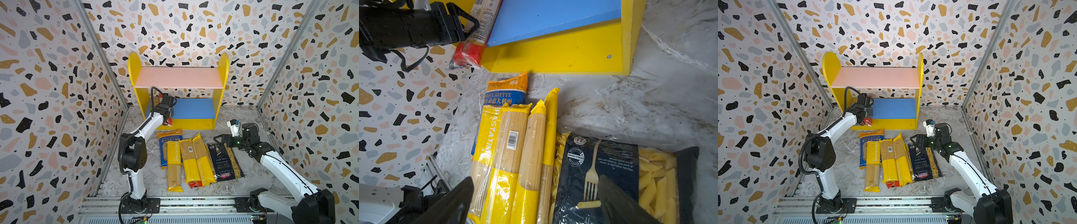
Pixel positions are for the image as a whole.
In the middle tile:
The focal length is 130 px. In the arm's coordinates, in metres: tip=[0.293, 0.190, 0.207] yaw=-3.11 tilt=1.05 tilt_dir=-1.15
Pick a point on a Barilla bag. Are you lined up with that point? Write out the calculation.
Barilla bag: at (611, 165)
Going straight down, the gripper lands at: (582, 179)
Gap right in the picture ≈ 0.044 m
Gap up in the picture ≈ 0.018 m
Picture right, in the arm's axes = (cos(yaw), sin(yaw)) = (cos(-3.11), sin(-3.11)) = (-1.000, -0.032)
Picture up, in the arm's axes = (-sin(yaw), cos(yaw)) = (0.032, -1.000)
Move = gap right × picture right + gap up × picture up = 0.044 × (-1.000, -0.032) + 0.018 × (0.032, -1.000) = (-0.043, -0.019) m
Target = tip + move = (0.293, 0.190) + (-0.043, -0.019) = (0.250, 0.171) m
Length of the move = √((-0.043)² + (-0.019)²) = 0.047 m
Lined up (within 0.02 m)? 0.047 ≥ 0.02, so no
